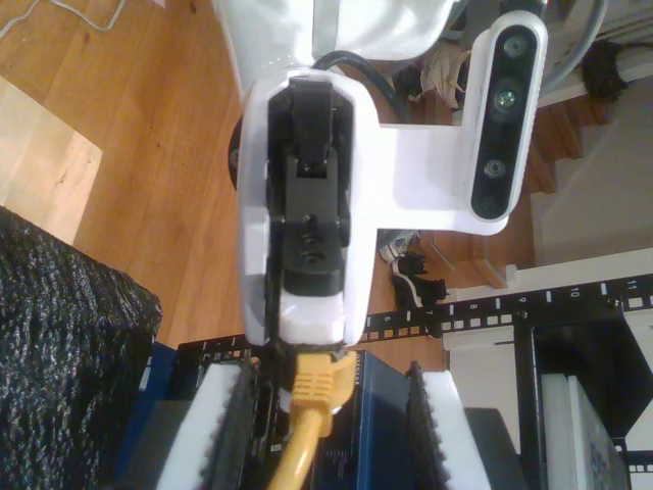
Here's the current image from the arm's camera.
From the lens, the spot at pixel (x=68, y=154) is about 76cm away.
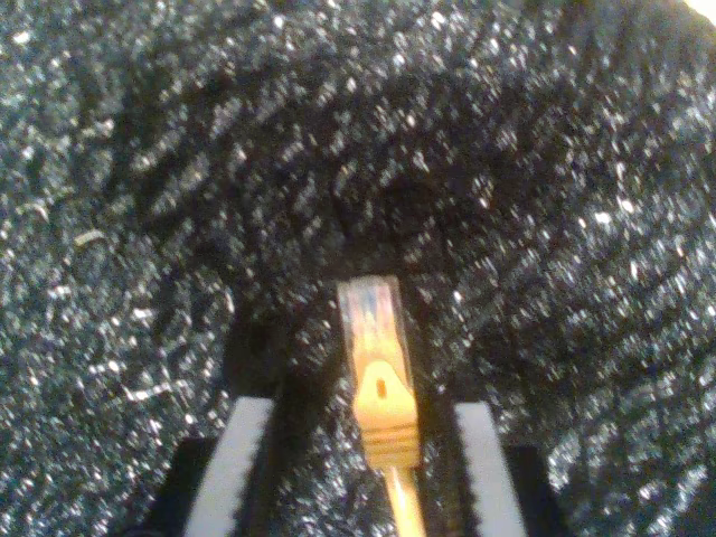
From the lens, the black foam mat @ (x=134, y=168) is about 13cm away.
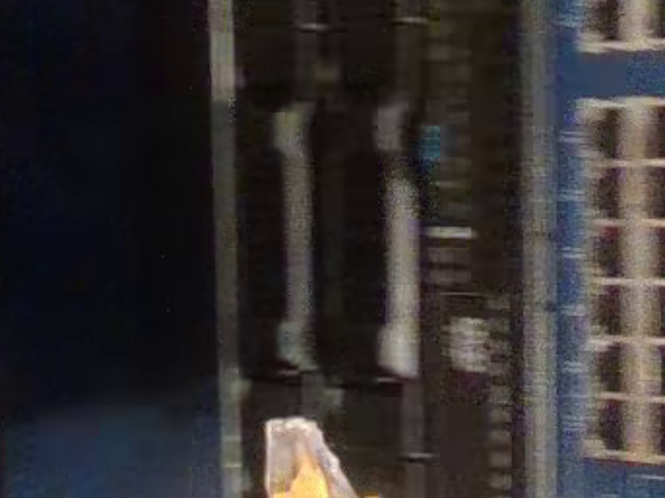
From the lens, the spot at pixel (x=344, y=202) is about 30cm away.
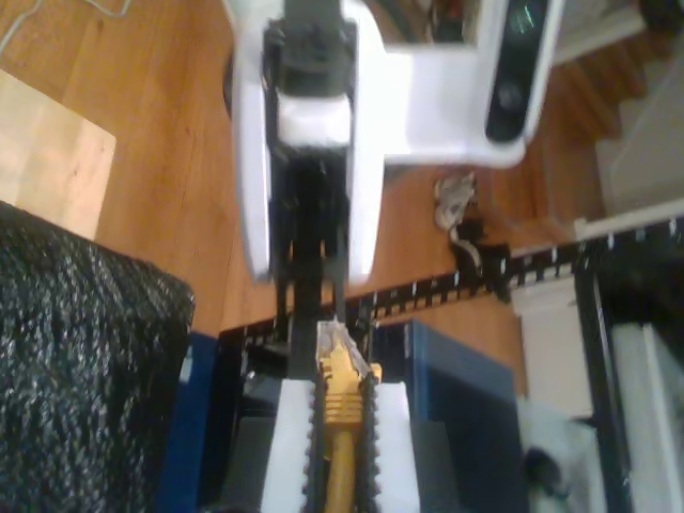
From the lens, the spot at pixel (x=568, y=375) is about 437cm away.
